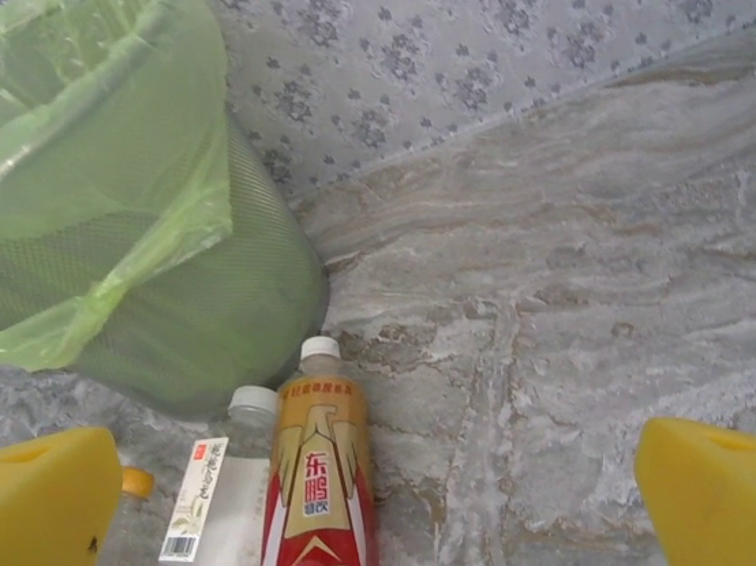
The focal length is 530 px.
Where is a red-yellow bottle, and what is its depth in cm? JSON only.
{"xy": [320, 525], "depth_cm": 30.2}
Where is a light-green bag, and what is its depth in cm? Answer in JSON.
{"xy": [119, 243], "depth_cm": 28.9}
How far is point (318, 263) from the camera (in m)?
0.493
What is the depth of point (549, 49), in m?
0.534
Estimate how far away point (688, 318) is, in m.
0.363
